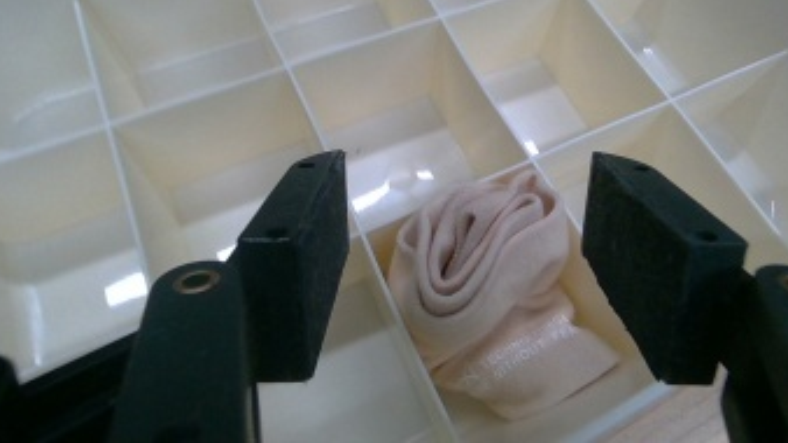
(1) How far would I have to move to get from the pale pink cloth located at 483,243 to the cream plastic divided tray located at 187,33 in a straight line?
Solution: 15.9 centimetres
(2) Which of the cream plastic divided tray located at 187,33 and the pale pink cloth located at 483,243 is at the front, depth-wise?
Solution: the pale pink cloth
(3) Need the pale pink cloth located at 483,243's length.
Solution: 6.9 centimetres
